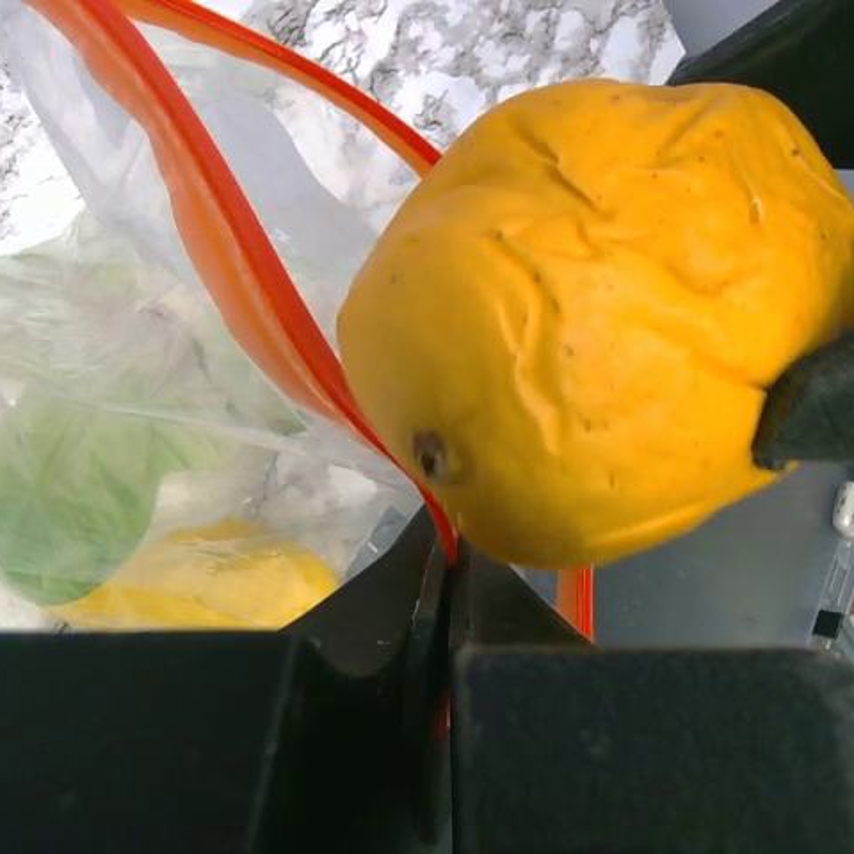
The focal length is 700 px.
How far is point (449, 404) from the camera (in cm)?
7.3
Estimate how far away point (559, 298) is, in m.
0.068
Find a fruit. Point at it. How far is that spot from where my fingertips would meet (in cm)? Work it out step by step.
Where the fingertips would meet: pixel (451, 523), depth ~ 14.9 cm
Fruit: pixel (600, 303), depth ~ 6.9 cm
Forward = object depth - fingertip depth = 6.9 - 14.9 = -8.0 cm
Right of the fingertips ~ 1.8 cm
Down from the fingertips ~ -3.2 cm
Total distance = sqrt(forward**2 + right**2 + down**2) = sqrt((-8.0)**2 + 1.8**2 + (-3.2)**2) = 8.8 cm
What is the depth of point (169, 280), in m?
0.304
